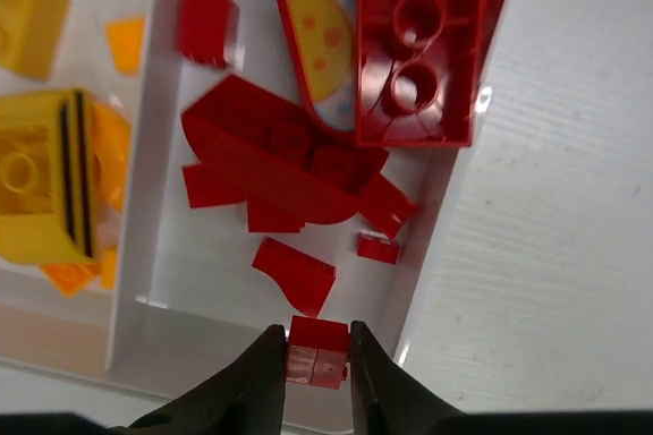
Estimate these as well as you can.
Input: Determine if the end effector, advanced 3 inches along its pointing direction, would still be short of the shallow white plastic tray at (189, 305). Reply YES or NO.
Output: NO
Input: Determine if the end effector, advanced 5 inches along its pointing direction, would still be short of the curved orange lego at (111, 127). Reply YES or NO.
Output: NO
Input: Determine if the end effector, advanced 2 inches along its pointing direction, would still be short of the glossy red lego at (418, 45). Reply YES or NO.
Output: NO
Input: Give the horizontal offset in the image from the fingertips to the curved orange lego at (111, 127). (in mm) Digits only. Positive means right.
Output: -77
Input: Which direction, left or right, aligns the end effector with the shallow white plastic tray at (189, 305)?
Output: left
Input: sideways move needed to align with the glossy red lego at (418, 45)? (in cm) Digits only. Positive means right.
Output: +2.7
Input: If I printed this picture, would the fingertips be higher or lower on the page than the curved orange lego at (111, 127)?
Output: lower
